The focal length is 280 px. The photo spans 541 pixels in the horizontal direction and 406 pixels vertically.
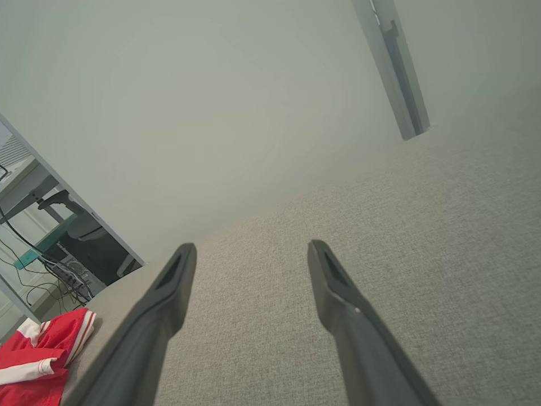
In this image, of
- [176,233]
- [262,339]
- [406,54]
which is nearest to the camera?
[262,339]

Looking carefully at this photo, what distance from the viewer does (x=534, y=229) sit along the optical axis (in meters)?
0.214

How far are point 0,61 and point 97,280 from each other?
3.948ft

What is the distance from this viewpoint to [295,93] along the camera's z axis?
27.76 inches

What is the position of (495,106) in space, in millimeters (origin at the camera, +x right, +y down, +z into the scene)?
(305, -131, 404)

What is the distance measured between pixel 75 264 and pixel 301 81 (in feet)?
5.019

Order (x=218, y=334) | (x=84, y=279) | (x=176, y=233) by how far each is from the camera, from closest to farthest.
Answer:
(x=218, y=334) → (x=176, y=233) → (x=84, y=279)

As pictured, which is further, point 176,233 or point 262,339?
point 176,233

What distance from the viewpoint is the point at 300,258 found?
317 mm

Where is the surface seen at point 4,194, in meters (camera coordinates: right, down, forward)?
(-1.001, -0.037, 0.955)

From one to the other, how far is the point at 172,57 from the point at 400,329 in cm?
73.5

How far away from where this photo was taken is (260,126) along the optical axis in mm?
747

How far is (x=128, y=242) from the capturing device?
0.979 m

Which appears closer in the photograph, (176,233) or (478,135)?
(478,135)

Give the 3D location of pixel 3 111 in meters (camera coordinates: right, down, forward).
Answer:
(-0.791, -0.275, 0.765)

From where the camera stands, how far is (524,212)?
0.755 feet

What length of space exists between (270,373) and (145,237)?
0.869 m

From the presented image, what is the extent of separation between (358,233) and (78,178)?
918mm

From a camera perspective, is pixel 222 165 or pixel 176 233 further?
pixel 176 233

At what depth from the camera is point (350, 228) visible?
1.050ft

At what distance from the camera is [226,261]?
0.403 meters

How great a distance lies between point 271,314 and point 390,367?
0.732ft

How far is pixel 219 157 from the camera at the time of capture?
79.6cm
